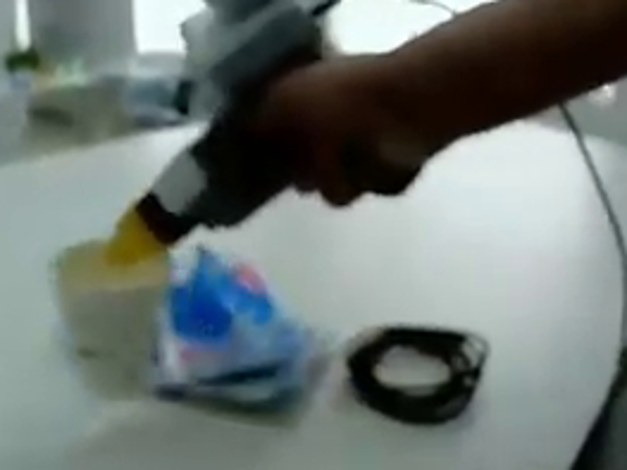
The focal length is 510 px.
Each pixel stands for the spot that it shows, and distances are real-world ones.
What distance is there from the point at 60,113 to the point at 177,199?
342.7cm

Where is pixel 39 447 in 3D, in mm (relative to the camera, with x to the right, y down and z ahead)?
(-178, 141, 279)

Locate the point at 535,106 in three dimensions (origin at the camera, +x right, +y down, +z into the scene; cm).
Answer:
(11.4, -6.5, 23.4)

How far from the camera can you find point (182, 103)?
2802mm

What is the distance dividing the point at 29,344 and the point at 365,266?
0.369 meters

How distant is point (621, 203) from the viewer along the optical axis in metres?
0.934

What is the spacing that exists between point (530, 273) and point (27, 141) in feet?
10.561

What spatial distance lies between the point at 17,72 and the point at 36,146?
2.289ft

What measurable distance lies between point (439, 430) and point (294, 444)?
0.106m

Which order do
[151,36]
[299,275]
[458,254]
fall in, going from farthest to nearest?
[151,36] > [458,254] > [299,275]

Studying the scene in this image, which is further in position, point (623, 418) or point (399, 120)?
point (623, 418)

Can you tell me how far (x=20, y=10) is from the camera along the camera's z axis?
4.841 m

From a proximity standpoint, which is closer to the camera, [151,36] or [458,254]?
[458,254]

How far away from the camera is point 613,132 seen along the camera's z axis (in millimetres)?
2102

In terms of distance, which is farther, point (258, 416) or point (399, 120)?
point (258, 416)

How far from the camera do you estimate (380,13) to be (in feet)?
9.280

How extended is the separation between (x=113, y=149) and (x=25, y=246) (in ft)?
1.880

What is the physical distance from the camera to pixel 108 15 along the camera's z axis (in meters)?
4.460

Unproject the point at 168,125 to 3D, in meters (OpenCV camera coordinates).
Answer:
(-0.832, -0.655, 2.838)

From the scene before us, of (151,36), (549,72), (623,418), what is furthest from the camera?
(151,36)

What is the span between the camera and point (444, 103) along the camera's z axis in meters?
0.230

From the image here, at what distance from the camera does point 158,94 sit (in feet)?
9.885

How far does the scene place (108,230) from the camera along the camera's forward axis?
0.642 metres
